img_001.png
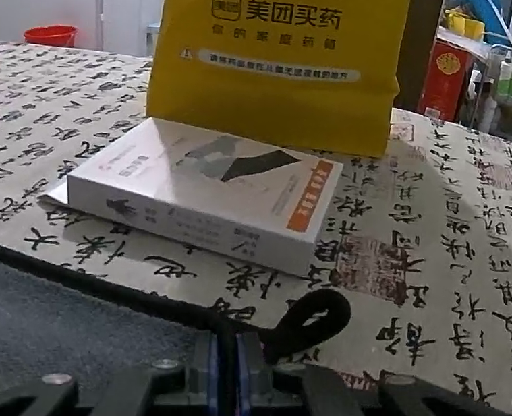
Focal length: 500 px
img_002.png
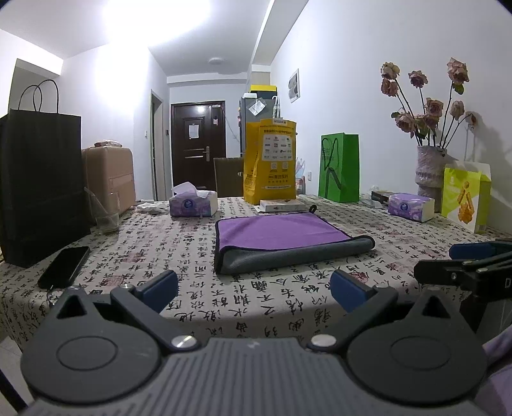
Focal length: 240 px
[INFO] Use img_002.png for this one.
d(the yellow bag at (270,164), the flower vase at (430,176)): 23.4 inches.
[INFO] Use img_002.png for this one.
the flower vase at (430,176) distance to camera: 26.6 inches.
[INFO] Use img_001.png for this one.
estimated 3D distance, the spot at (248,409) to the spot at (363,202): 9.2 inches.
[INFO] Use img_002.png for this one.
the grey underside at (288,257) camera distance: 15.3 inches.
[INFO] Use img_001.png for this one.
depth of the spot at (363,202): 12.2 inches.
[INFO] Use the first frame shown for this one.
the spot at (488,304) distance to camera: 9.3 inches.
